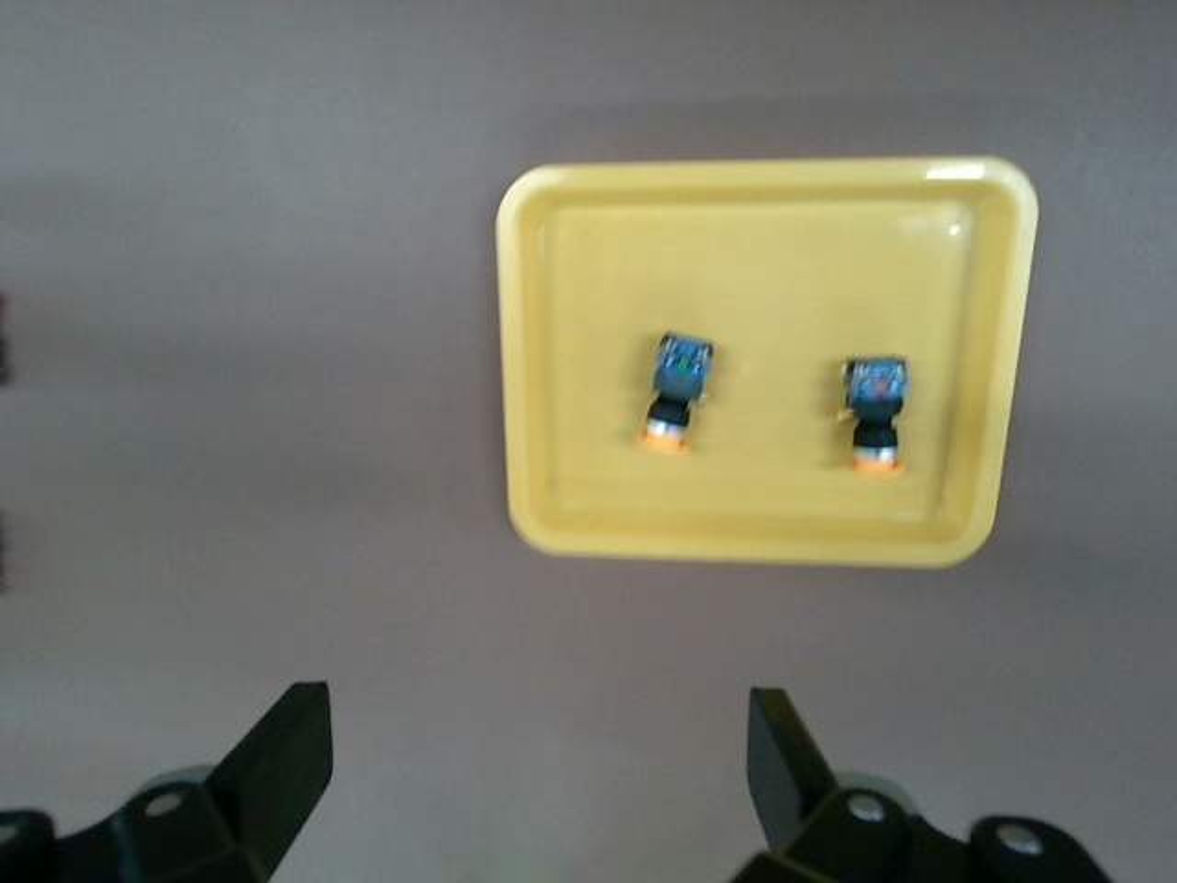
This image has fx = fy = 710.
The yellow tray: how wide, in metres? Probably around 0.336 m.
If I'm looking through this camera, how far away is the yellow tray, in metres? Depth: 0.504 m.
